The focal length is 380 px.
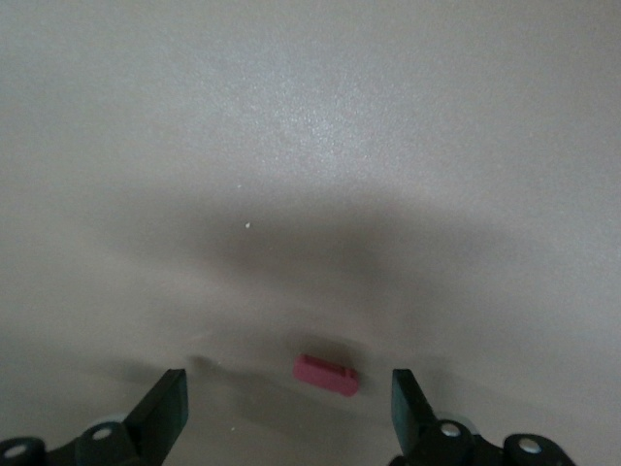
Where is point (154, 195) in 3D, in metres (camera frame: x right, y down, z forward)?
(-0.065, -0.017, 0.153)

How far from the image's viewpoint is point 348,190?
15.1cm

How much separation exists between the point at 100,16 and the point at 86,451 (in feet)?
0.493

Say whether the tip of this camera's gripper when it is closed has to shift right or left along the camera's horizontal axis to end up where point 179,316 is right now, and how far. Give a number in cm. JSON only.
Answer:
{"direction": "left", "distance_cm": 4.7}

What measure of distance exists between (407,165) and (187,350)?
122 millimetres

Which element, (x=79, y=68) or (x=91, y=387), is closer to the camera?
(x=79, y=68)

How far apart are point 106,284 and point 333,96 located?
0.403 feet

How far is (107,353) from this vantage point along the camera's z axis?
165 millimetres

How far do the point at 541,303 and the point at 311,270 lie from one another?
0.321ft

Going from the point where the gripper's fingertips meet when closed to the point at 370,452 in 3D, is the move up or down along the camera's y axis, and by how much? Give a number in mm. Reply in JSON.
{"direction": "down", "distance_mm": 36}

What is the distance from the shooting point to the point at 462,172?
0.149 metres

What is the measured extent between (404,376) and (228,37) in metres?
0.146

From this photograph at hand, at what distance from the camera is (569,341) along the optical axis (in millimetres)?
159

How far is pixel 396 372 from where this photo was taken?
14.5 centimetres

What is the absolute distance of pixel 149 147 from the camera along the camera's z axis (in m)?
0.150

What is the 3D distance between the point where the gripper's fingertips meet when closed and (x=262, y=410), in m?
0.020

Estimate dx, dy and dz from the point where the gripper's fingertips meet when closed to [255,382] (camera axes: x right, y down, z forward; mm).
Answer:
(-15, 2, 1)

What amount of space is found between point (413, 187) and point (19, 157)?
0.161 m

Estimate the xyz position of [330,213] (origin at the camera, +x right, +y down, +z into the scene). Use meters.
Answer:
(0.007, -0.010, 0.153)

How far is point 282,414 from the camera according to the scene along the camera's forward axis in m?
0.167

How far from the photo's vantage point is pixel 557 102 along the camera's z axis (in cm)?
14.4

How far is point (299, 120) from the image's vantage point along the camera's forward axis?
14.8 centimetres

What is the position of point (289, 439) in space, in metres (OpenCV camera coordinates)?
(-0.011, 0.092, 0.169)
